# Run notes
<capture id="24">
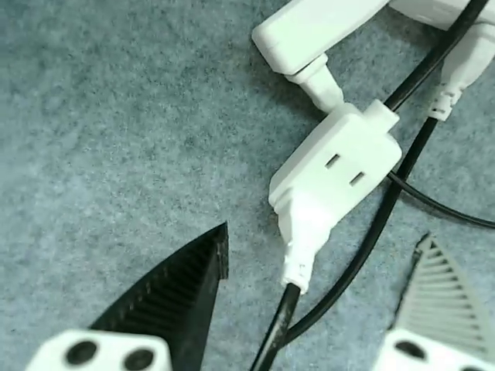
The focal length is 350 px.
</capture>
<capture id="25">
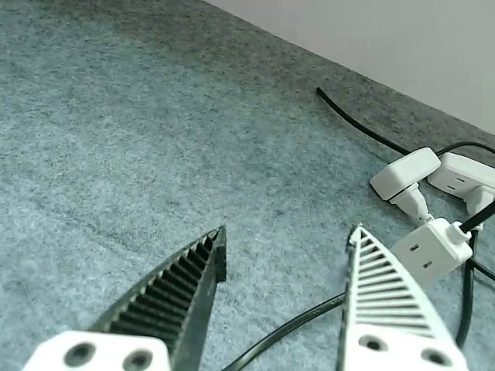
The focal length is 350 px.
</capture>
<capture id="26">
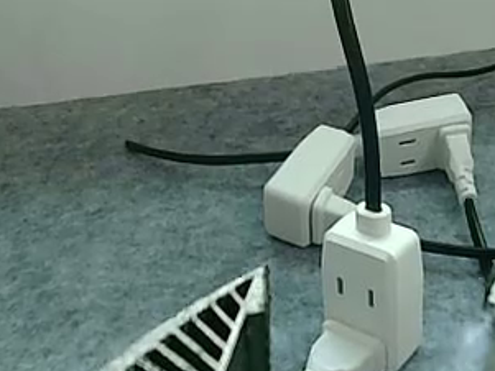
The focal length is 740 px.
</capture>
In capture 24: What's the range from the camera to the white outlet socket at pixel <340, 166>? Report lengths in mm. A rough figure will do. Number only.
128
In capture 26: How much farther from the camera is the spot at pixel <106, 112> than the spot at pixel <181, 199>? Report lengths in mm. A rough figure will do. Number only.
75
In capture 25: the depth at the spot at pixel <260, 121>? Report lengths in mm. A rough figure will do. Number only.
306
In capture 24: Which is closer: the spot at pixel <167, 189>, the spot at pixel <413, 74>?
spot at pixel <413, 74>
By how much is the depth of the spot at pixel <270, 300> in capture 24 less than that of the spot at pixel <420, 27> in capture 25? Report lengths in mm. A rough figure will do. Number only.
174
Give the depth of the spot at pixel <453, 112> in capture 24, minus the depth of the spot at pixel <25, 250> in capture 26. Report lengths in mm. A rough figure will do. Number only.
-165
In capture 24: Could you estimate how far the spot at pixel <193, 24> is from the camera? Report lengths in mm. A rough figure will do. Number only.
140
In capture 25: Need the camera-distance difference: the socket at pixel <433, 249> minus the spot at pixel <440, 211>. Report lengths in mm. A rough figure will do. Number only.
-86
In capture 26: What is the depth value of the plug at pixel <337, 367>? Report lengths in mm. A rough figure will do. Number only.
236
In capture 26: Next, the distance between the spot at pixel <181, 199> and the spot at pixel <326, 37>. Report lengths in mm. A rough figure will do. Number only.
163
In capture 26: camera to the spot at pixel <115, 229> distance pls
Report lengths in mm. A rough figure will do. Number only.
326
